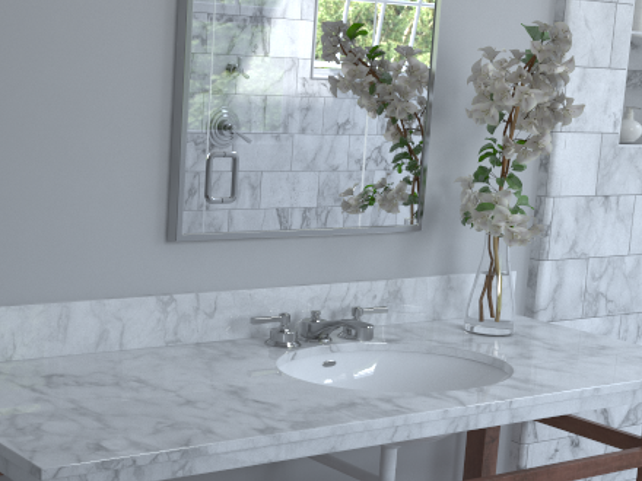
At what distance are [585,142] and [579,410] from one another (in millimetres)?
3713

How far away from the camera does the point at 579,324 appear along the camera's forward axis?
19.2ft

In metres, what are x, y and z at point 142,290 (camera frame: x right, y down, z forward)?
(-0.37, 0.10, 2.65)

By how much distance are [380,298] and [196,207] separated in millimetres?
583

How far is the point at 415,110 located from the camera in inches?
119

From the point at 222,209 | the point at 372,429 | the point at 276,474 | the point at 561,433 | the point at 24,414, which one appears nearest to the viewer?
the point at 24,414

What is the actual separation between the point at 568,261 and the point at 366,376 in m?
3.27

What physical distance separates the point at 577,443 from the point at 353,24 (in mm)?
3365

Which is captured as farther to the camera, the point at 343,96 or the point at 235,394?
the point at 343,96

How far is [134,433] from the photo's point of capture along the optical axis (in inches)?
80.2

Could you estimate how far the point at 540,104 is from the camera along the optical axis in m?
2.90

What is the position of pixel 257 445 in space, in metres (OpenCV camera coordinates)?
(-0.10, 0.33, 2.08)

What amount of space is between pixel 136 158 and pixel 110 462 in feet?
2.82

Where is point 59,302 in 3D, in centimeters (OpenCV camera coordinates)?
(-52, 12, 251)

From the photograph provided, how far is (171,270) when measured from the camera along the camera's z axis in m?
2.69

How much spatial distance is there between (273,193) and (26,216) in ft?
1.90

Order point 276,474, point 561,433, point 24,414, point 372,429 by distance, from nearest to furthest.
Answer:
point 24,414 < point 372,429 < point 276,474 < point 561,433

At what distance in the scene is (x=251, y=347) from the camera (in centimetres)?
273

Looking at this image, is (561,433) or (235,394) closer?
(235,394)

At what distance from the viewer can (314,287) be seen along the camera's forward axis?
2.92m

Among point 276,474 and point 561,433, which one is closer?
point 276,474

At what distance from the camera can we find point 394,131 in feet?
9.83

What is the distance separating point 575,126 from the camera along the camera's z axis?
6209 millimetres
